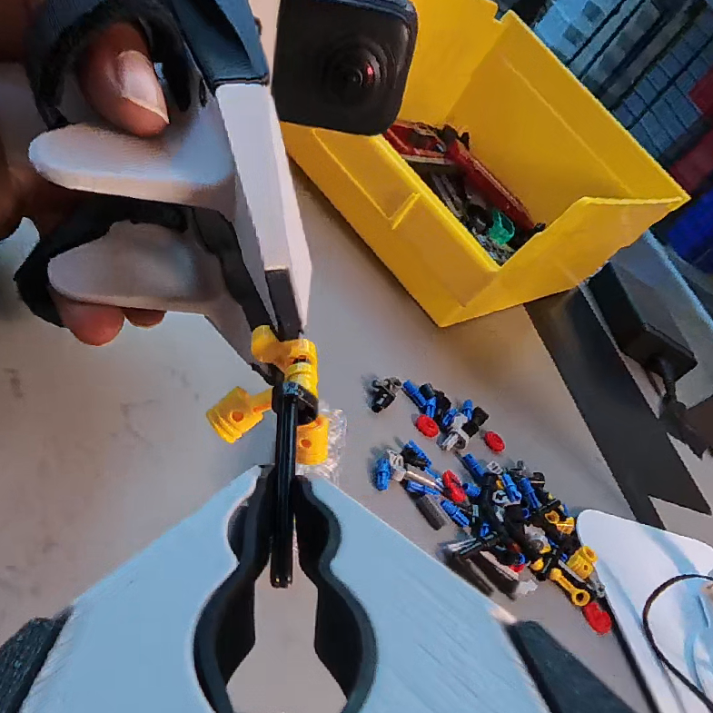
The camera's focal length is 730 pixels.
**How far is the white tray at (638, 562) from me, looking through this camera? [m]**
0.402 m

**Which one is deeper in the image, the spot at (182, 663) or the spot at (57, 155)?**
The spot at (57, 155)

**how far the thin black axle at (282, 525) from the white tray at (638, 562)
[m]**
0.329 m

